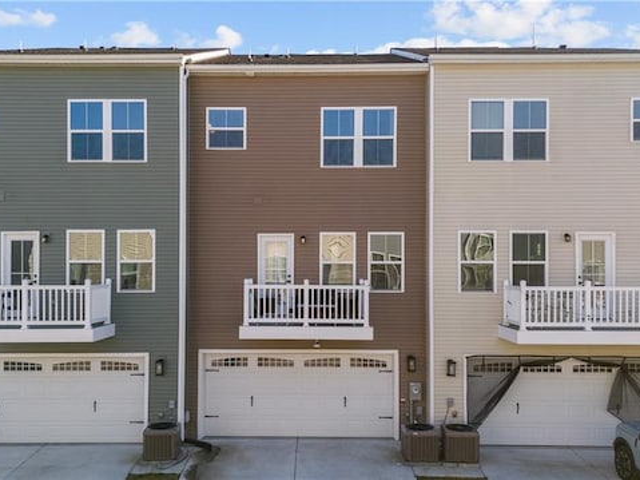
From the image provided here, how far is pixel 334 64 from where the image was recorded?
11.6m

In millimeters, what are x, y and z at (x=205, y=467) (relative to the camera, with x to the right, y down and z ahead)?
(-2191, 4323, 10078)

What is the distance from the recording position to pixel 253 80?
11753 mm

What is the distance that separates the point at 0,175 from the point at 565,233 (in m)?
12.1

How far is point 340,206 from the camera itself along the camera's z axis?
1170cm

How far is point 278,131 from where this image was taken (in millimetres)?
11761

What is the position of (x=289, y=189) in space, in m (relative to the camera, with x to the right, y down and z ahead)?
(-0.68, -1.12, 11.70)

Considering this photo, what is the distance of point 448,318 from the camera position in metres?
11.4

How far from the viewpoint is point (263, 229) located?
11666 millimetres

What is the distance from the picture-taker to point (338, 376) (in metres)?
11.8

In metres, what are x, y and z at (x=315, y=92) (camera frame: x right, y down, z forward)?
(-0.09, -3.26, 11.80)

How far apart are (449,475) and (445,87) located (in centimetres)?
775

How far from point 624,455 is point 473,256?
14.9 ft

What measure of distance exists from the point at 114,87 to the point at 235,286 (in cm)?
506

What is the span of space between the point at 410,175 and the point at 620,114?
15.0 feet

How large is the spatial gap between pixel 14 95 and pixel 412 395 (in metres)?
10.7

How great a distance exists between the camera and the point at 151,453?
10.2m

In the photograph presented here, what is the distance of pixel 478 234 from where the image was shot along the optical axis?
11.5 metres
